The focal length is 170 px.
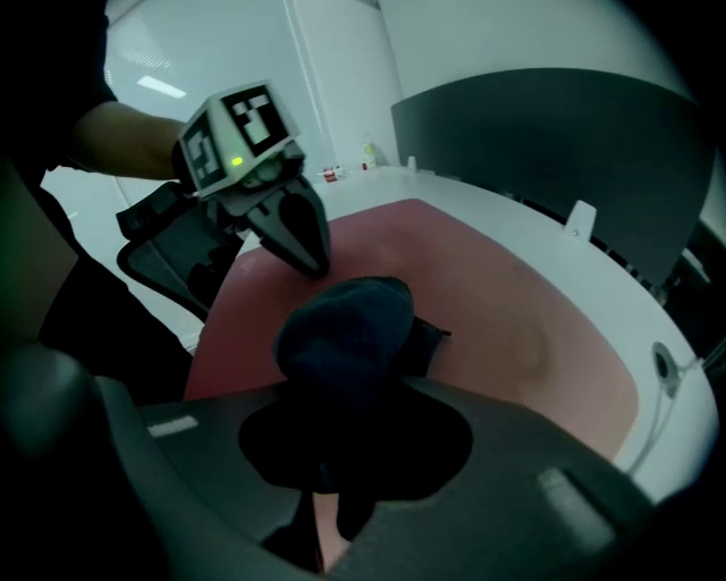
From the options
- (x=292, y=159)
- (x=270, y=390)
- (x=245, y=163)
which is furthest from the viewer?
(x=292, y=159)

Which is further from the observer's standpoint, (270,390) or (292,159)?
(292,159)

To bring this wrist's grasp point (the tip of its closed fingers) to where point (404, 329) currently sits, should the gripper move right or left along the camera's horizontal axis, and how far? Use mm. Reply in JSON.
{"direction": "right", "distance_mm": 32}

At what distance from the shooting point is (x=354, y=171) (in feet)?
2.255

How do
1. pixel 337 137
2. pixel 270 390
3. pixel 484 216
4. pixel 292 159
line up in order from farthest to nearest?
pixel 337 137
pixel 484 216
pixel 292 159
pixel 270 390

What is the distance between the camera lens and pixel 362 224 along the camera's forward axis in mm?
277

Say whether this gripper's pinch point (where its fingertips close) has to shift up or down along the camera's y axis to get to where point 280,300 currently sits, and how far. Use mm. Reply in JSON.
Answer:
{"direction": "up", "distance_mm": 39}

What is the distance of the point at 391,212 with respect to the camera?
287 mm

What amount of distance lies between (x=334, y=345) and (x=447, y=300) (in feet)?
0.358

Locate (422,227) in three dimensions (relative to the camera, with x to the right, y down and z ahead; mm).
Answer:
(86, -88, 233)

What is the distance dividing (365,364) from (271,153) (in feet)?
0.549

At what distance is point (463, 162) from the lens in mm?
320

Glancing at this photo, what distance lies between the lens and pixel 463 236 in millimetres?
200

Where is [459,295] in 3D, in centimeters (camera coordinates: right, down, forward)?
(8.7, 0.6, 14.1)

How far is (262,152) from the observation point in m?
0.099

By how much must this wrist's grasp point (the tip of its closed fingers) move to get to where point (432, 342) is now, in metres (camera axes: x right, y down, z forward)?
(0.057, -0.015, 0.008)

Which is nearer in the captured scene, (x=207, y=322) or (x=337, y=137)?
(x=207, y=322)

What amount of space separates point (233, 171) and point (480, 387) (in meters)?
0.216

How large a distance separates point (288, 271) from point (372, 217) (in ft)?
0.557

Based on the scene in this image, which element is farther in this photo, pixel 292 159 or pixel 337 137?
pixel 337 137

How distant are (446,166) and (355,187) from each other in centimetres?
26.4

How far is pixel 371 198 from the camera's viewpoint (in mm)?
370

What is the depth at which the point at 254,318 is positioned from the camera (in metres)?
0.175

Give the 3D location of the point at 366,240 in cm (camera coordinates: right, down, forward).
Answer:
(0.6, -6.8, 23.7)

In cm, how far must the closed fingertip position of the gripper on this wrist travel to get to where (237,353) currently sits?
12.7

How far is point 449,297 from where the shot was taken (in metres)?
0.142

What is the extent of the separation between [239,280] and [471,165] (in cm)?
52.2
